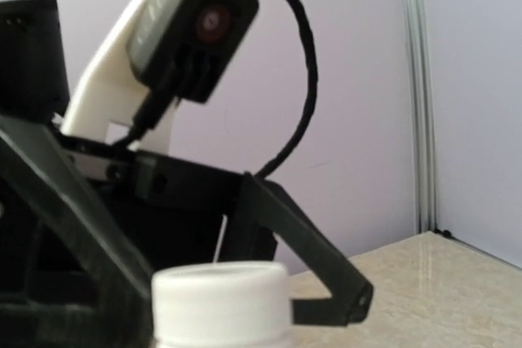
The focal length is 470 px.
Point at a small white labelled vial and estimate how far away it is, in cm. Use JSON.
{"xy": [222, 321], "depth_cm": 7.5}
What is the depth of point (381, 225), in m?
0.949
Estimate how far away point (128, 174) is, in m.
0.188
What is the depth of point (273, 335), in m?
0.077
